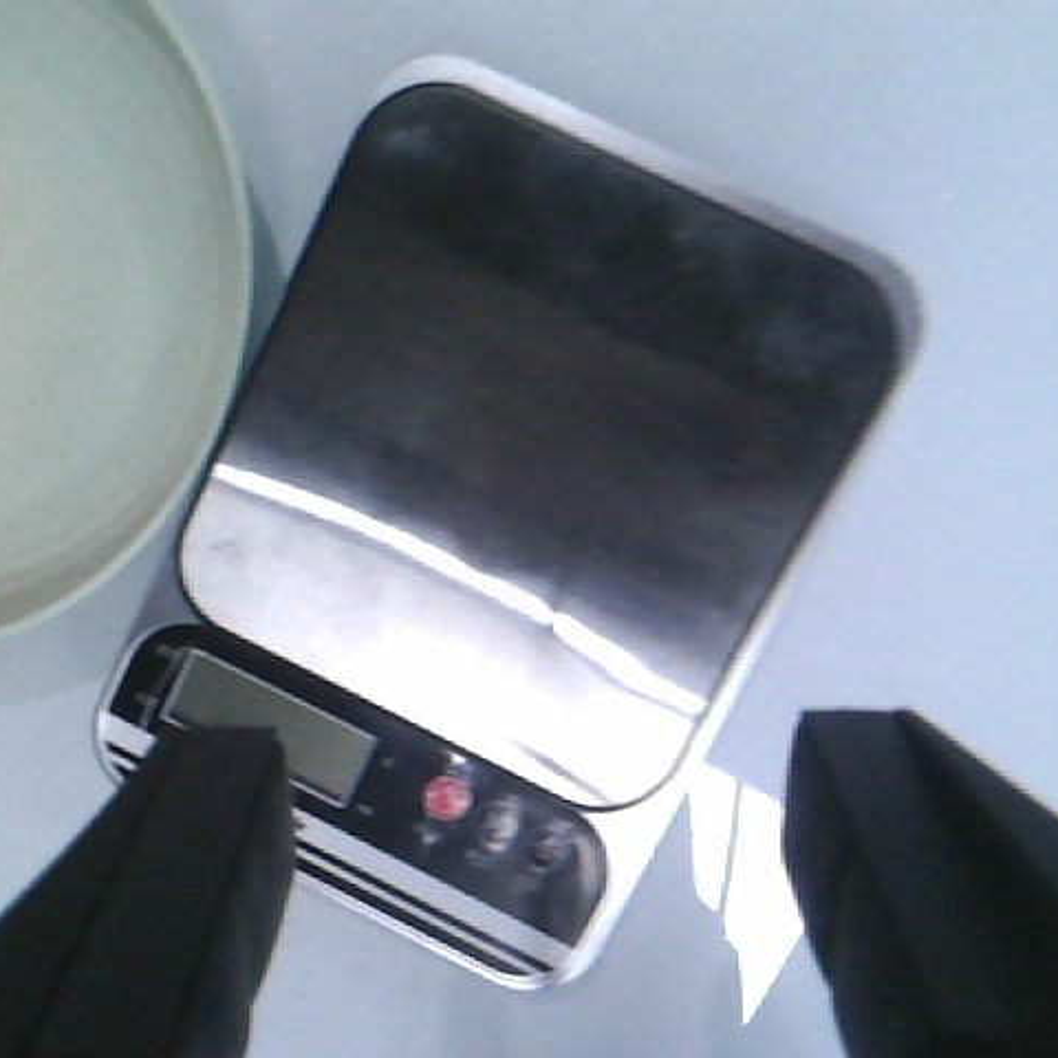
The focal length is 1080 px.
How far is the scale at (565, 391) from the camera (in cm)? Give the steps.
True size ≈ 20.2 cm
Edges: (312, 881), (672, 159)
Size in the image = √((672 - 312)² + (881 - 159)²) = 807 px
Depth = focal length × true size / size in the image = 1080 × 20.2 / 807 = 27.0 cm
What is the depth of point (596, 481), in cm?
25.4
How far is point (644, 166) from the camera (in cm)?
24.5
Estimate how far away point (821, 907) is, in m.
0.104
